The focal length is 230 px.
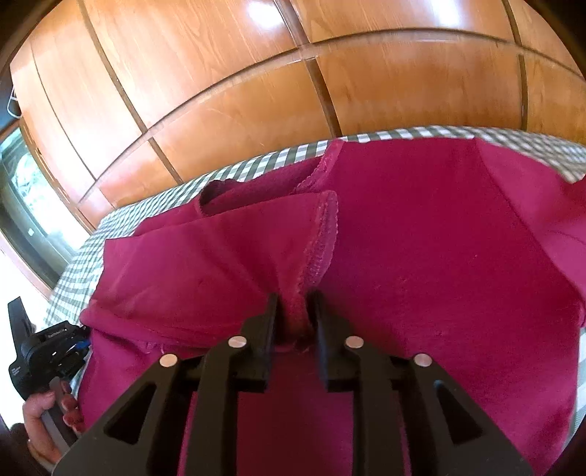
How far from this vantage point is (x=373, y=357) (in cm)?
6.6

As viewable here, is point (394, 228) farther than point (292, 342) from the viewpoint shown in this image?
Yes

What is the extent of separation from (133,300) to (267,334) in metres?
0.159

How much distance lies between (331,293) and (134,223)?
1.576 ft

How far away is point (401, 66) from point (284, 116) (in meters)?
0.219

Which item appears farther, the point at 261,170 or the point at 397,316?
the point at 261,170

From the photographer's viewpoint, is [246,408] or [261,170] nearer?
[246,408]

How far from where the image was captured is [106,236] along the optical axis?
1.486ft

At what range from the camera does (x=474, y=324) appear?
8.0 centimetres

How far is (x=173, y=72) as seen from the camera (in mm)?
292

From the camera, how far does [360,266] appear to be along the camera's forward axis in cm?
12.4

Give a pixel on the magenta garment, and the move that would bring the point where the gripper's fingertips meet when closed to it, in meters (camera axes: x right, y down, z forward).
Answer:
(439,275), offset (0.082, -0.019, -0.023)

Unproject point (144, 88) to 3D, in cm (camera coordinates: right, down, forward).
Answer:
(-31.1, -32.8, 31.5)

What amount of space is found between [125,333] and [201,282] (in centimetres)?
9.1

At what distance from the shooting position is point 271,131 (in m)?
0.374

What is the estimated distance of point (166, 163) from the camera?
1.543 ft

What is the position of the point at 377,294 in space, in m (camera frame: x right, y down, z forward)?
(0.045, 0.027, 0.112)

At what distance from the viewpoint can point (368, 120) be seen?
321 millimetres
